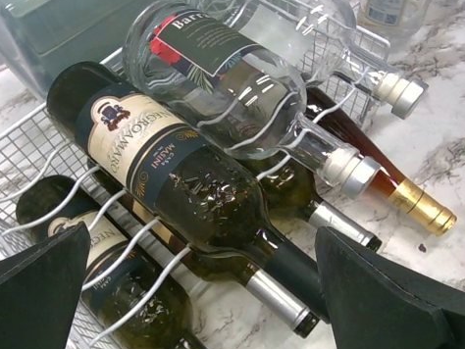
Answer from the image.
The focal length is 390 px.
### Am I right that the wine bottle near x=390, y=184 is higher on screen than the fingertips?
Yes.

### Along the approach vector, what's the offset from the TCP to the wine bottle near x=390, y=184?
Around 17.6 cm forward.

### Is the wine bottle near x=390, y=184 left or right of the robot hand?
Easy: right.

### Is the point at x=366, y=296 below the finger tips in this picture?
Yes.

